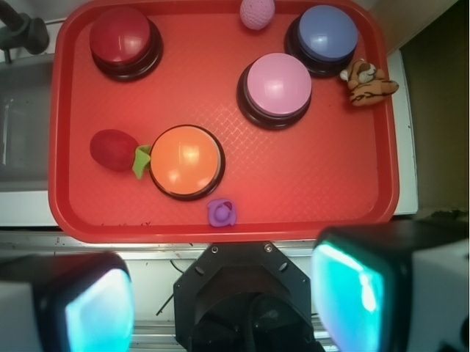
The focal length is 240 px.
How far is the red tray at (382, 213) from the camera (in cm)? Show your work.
Real size ≈ 40.8 cm
Edges: (51, 121), (393, 121)
Apparent size = 393 - 51 = 342 px
Depth = focal length * real size / apparent size = 240 * 40.8 / 342 = 28.6 cm
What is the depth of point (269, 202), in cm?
28.8
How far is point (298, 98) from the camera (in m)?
0.263
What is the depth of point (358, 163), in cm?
29.2
